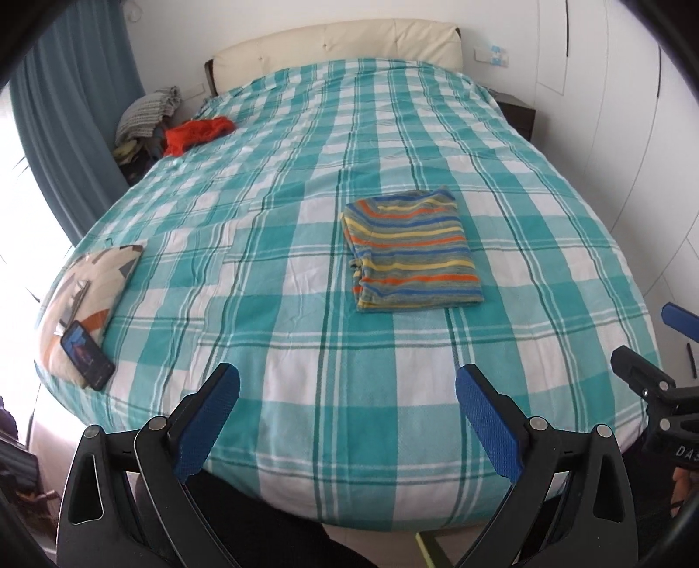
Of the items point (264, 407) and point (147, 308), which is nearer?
point (264, 407)

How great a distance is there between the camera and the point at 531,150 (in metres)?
0.622

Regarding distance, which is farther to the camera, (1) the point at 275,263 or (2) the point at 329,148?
(2) the point at 329,148

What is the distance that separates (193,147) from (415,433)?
4.744 feet

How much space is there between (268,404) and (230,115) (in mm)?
1574

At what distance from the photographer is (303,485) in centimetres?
25.7

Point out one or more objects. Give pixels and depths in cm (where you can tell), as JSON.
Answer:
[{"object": "teal checked bedspread", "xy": [306, 332], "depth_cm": 36.5}, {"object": "crumpled red garment", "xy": [197, 133], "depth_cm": 105.0}, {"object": "folded striped knit garment", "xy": [411, 254], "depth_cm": 40.1}, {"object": "patterned cushion", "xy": [88, 289]}, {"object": "phone", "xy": [88, 361]}]

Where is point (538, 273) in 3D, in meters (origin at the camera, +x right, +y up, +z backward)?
(0.327, 0.025, -0.369)

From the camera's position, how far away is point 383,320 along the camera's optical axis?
36.0 cm

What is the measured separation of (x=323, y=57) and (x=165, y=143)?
1378mm

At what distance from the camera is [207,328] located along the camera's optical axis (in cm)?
38.9

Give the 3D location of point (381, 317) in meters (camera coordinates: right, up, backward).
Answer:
(0.050, -0.040, -0.364)

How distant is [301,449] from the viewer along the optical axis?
27.3 cm

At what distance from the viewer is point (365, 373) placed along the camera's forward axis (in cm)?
31.6

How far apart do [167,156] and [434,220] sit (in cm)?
141.4

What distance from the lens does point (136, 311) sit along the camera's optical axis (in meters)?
0.433

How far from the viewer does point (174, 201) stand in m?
0.685

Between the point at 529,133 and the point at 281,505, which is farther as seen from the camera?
the point at 529,133
